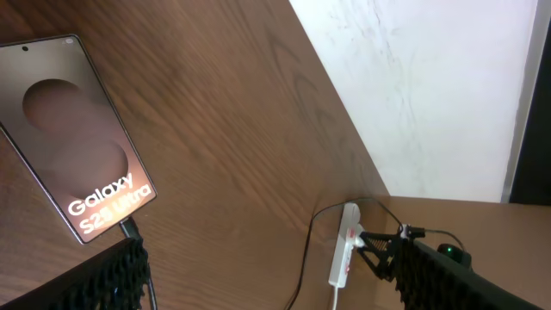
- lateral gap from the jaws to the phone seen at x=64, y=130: 172 mm left.
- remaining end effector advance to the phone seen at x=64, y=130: 138 mm.
